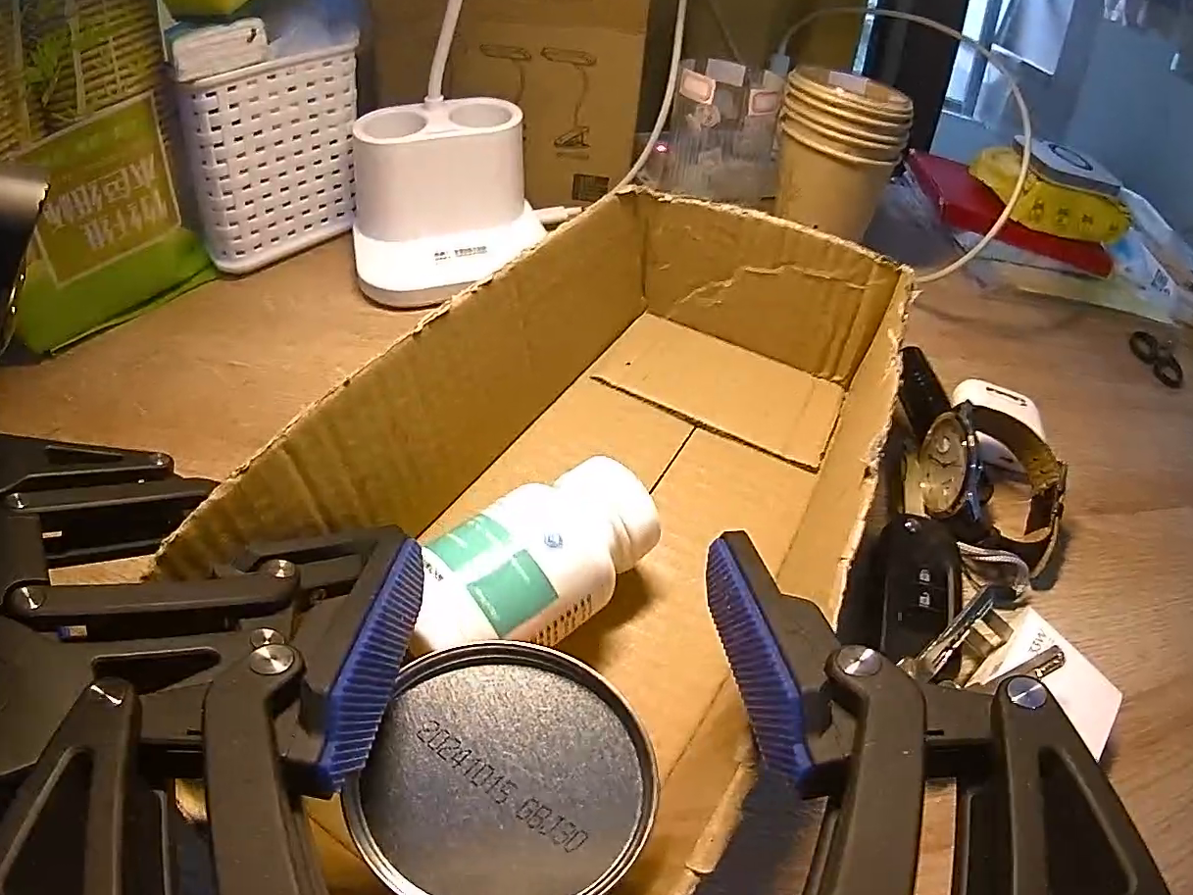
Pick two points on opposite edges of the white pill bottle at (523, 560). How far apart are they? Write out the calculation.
Real size ≈ 4.0 cm
Endpoints: (491, 505), (567, 634)
Size in pixels = √((567 - 491)² + (634 - 505)²) = 150 px
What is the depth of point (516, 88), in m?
0.318
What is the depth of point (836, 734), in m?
0.064
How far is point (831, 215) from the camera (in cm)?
30.4
